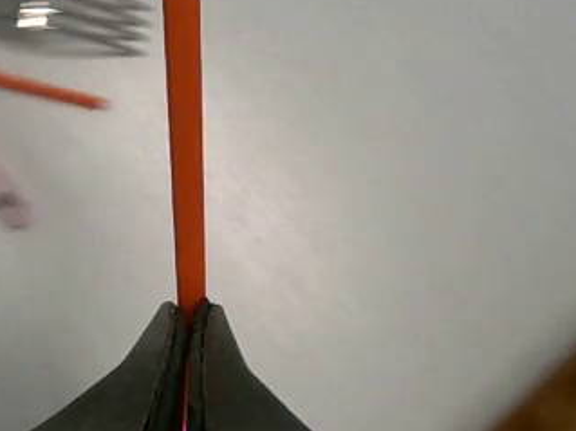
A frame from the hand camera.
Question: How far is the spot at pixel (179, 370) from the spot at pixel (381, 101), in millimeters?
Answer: 225 millimeters

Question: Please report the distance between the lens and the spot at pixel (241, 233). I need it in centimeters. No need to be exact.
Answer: Around 29 centimeters.

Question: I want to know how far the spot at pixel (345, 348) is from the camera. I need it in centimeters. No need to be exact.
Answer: Its depth is about 30 centimeters.

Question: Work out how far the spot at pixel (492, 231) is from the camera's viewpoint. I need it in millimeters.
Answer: The depth is 323 millimeters.

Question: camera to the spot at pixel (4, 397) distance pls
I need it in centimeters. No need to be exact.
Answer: About 26 centimeters.

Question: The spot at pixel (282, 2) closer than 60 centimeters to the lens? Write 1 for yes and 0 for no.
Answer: 1

